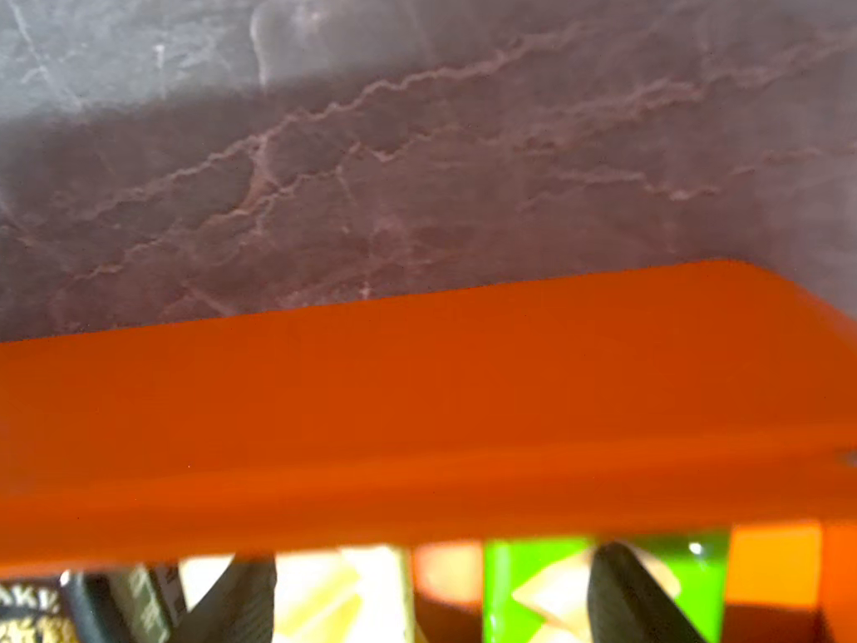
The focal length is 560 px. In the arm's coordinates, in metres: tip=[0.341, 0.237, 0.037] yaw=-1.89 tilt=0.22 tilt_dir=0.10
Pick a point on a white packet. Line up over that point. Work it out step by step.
White packet: pixel (336, 622)
Going straight down, the gripper lands at: (439, 486)
Offset right in the picture ≈ -0.018 m
Offset up in the picture ≈ -0.016 m
Picture right, in the arm's axes = (cos(yaw), sin(yaw)) = (cos(-1.89), sin(-1.89)) = (-0.314, -0.949)
Picture up, in the arm's axes = (-sin(yaw), cos(yaw)) = (0.949, -0.314)
Move = offset right · picture right + offset up · picture up = -0.018 · (-0.314, -0.949) + (-0.016) · (0.949, -0.314) = (-0.010, 0.022) m
New position = tip + move = (0.341, 0.237) + (-0.010, 0.022) = (0.331, 0.259) m
Distance to move = √((-0.010)² + 0.022²) = 0.024 m
Lined up already (within 0.02 m)? 0.024 ≥ 0.02, so no
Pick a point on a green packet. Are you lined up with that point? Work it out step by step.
Green packet: pixel (544, 614)
Going straight down, the gripper lands at: (439, 486)
Offset right in the picture ≈ 0.022 m
Offset up in the picture ≈ -0.016 m
Picture right, in the arm's axes = (cos(yaw), sin(yaw)) = (cos(-1.89), sin(-1.89)) = (-0.314, -0.949)
Picture up, in the arm's axes = (-sin(yaw), cos(yaw)) = (0.949, -0.314)
Move = offset right · picture right + offset up · picture up = 0.022 · (-0.314, -0.949) + (-0.016) · (0.949, -0.314) = (-0.022, -0.016) m
New position = tip + move = (0.341, 0.237) + (-0.022, -0.016) = (0.319, 0.221) m
Distance to move = √((-0.022)² + (-0.016)²) = 0.027 m
Lined up (within 0.02 m)? 0.027 ≥ 0.02, so no
